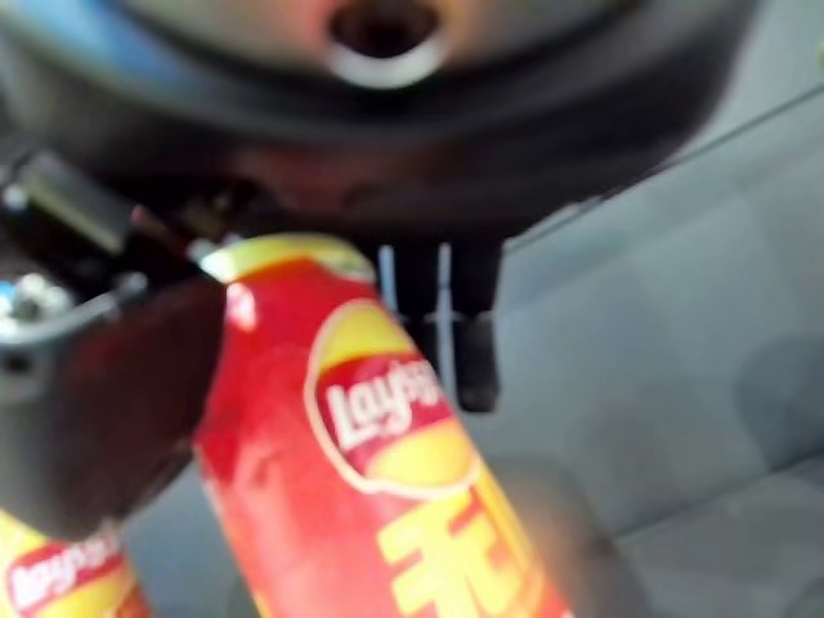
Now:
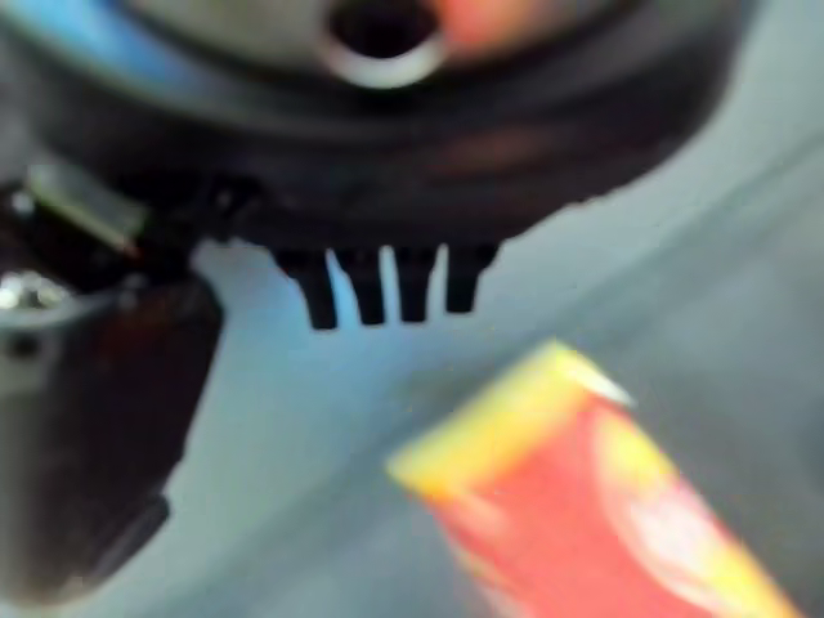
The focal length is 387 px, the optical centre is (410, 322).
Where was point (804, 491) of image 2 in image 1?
[694, 402]
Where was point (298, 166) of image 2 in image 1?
on the gripper
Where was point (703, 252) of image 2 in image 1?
[662, 176]
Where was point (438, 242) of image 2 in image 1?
on the gripper
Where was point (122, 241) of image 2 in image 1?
on the gripper
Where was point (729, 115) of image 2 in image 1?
hidden
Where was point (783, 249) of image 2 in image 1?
[738, 182]
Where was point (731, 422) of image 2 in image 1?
[646, 336]
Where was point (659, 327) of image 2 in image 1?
[604, 244]
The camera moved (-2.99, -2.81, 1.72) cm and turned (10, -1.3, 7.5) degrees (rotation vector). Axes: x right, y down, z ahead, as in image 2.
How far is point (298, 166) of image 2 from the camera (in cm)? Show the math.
Match in image 1: it moves with the camera, so can't triangulate
Estimated depth ≈ 5.5 cm
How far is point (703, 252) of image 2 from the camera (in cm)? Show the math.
Match in image 1: (662, 176)
Lens distortion: small
Without the rotation = (662, 176) rotated by (-10, 1.3, -7.5) degrees = (644, 217)
Shift in x = 644 − 703 = -59 px
Pixels from centre = 644 − 410 = 234 px
Depth = (focal length × move right − pixels from centre × move ahead) ÷ shift = (387 × (-2.99) − 234 × 1.72) ÷ (-59) = (-1157.13 − 402.48) ÷ (-59) = -1559.61 ÷ (-59) = 26.4 cm
